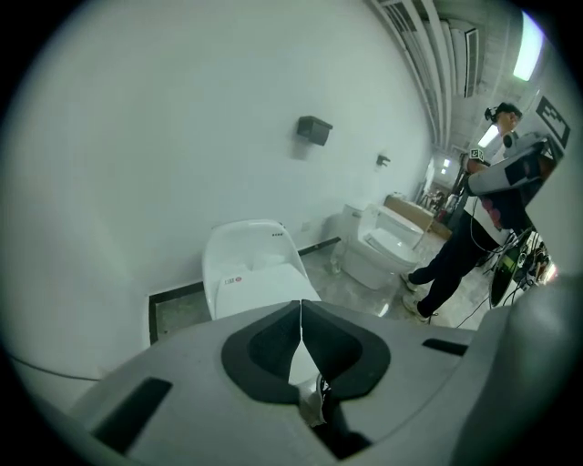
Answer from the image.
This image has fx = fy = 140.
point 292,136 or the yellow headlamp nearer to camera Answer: No yellow headlamp in this image.
At what distance from the camera does the toilet appear? (Unit: m) Answer: About 0.991 metres.
Work out how far point 279,239 is from the camera's viewpoint. (Unit: m) Answer: About 0.599 metres.
